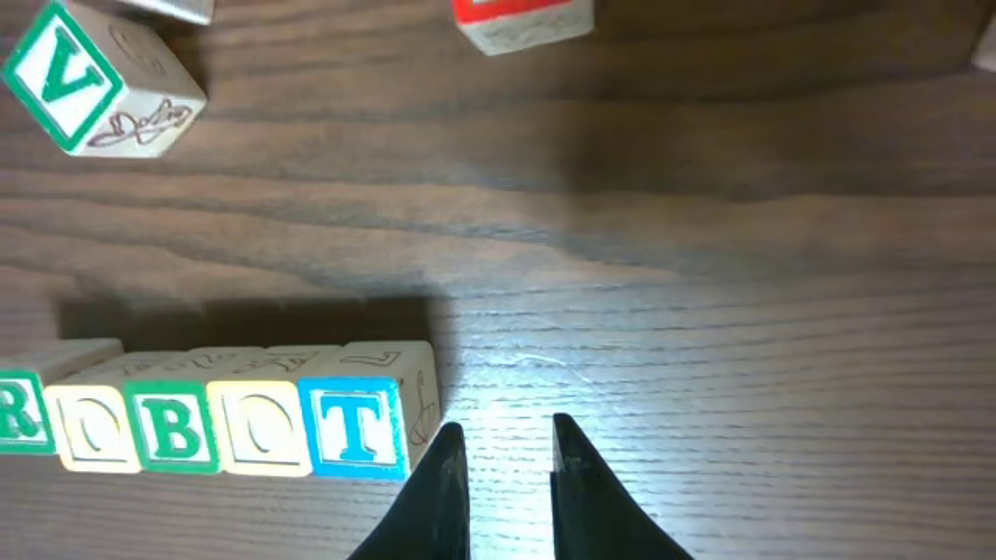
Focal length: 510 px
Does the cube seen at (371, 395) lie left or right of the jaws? Left
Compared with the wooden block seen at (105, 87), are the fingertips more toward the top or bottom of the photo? Bottom
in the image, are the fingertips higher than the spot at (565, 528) Yes
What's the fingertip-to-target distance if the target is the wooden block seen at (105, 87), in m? ~0.139 m
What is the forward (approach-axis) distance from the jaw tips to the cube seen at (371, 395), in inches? ~1.5 in
